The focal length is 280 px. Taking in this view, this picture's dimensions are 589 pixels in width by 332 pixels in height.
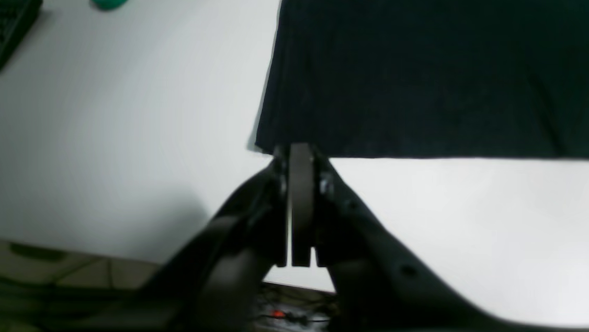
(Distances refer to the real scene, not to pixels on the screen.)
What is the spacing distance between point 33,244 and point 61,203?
0.045 m

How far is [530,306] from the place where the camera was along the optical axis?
0.169 metres

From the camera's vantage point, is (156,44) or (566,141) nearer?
(566,141)

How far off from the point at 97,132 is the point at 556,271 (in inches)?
16.69

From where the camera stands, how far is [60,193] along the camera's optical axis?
297 mm

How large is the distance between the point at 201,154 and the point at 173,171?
32 millimetres

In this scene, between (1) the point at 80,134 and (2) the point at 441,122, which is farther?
(1) the point at 80,134

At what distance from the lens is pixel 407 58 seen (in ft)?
0.875

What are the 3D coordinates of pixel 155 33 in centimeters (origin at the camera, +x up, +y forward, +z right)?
(17.3, 37.1, -18.2)

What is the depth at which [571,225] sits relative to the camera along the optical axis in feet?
0.591

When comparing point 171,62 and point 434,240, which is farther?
point 171,62

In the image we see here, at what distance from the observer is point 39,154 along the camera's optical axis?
0.321 metres

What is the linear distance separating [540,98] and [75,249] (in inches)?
16.71

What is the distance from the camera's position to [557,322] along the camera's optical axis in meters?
0.162

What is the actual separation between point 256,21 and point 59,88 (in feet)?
0.872

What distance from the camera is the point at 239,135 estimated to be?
28.0 centimetres

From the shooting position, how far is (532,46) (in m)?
0.237

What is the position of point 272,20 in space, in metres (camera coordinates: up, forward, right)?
(0.171, 0.335, -0.026)

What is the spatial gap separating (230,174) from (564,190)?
254 mm

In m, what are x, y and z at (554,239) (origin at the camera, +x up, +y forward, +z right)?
(-0.047, 0.180, 0.168)

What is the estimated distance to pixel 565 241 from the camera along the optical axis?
177 mm
